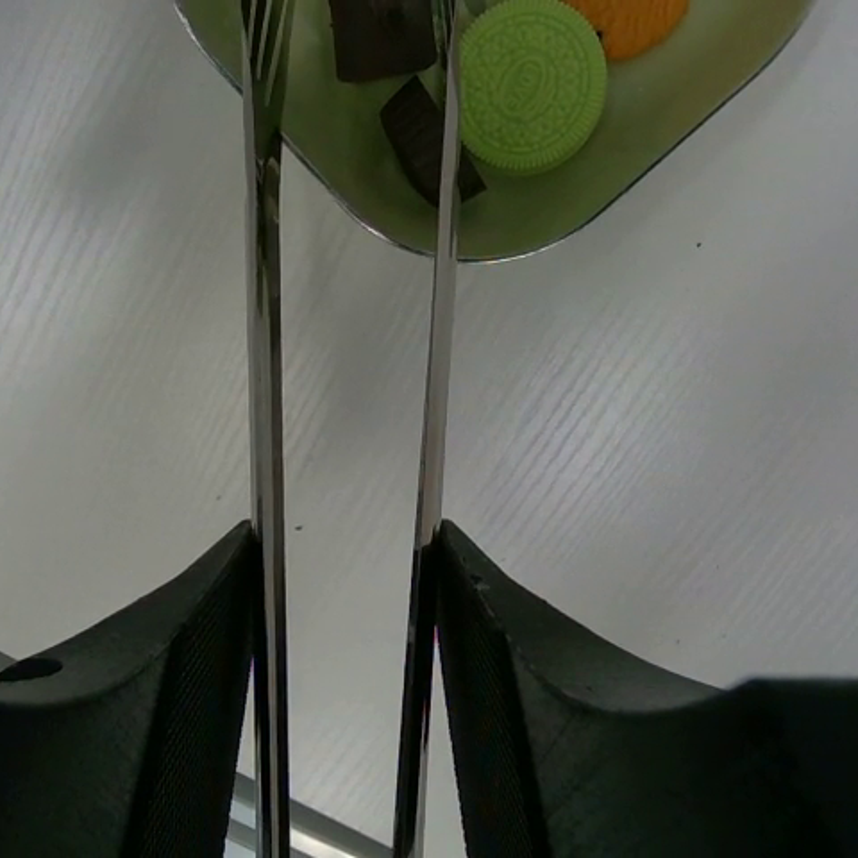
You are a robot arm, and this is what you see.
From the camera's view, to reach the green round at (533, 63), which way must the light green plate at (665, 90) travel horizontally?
left
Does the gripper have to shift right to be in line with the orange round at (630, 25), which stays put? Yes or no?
yes
